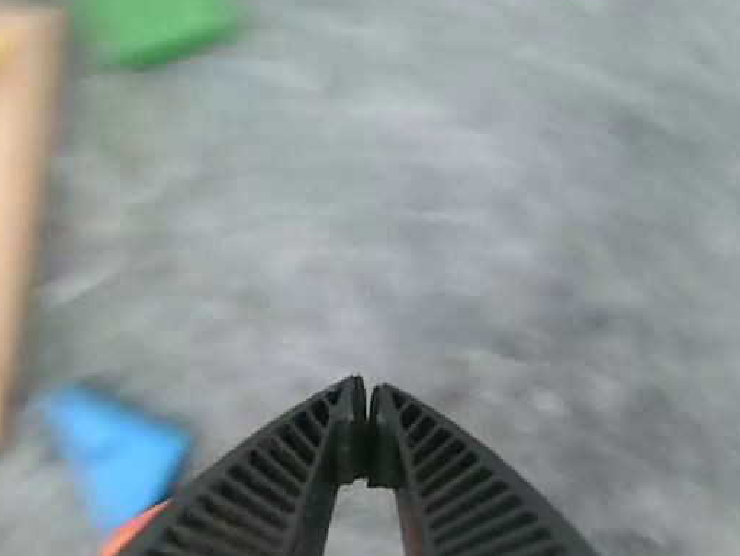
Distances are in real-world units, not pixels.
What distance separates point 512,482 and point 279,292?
0.340 ft

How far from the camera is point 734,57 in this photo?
20.7 centimetres

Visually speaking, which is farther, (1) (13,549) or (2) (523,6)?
(2) (523,6)

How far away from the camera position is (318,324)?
185 millimetres

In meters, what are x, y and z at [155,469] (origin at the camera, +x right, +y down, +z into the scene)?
(-0.053, 0.048, 0.166)

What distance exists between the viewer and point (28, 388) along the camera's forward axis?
175 millimetres

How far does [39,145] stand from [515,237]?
5.22 inches

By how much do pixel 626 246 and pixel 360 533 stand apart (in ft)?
0.371

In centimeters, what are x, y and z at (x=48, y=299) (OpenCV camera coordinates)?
(-8.5, 0.6, 17.9)

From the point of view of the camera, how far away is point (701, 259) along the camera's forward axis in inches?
7.72

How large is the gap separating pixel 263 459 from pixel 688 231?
153 mm

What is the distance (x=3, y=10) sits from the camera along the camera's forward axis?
18.3cm

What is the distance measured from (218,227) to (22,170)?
2.00 inches

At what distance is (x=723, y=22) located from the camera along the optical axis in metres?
0.208

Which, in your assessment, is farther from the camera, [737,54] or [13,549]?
[737,54]

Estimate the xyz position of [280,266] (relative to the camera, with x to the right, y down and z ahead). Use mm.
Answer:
(-25, -3, 186)

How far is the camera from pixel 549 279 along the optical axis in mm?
192

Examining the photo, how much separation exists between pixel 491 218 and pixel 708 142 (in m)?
0.074

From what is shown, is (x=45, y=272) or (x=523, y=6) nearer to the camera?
(x=45, y=272)

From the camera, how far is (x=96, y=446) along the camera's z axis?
166 mm

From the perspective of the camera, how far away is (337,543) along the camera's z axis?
0.178 metres
